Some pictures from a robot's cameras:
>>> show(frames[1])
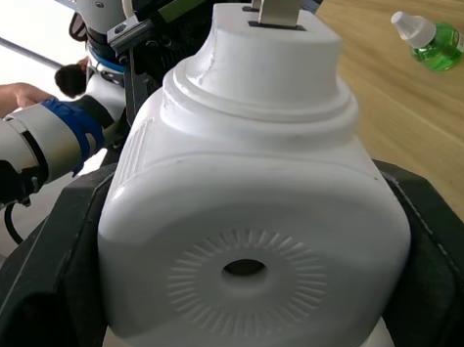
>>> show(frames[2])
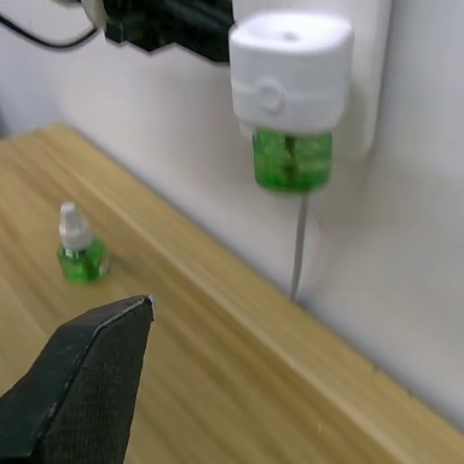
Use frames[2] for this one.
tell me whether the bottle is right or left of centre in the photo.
left
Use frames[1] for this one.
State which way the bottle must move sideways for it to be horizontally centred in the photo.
left
